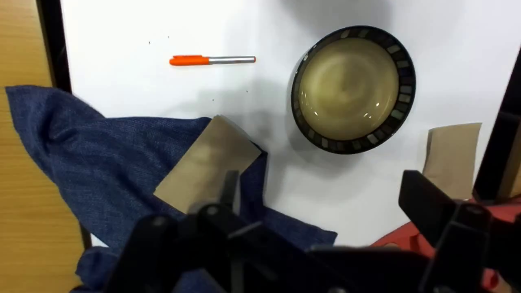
Q: From the camera's view, to reach the bowl at (353, 89), which way must the blue cloth at (114, 150) travel horizontally?
A: right
Q: Does the bowl at (353, 89) have a width smaller than 9 centimeters?
A: No
Q: In the image, should the bowl at (353, 89) move up or down to reach the blue cloth at (114, 150)?
A: down
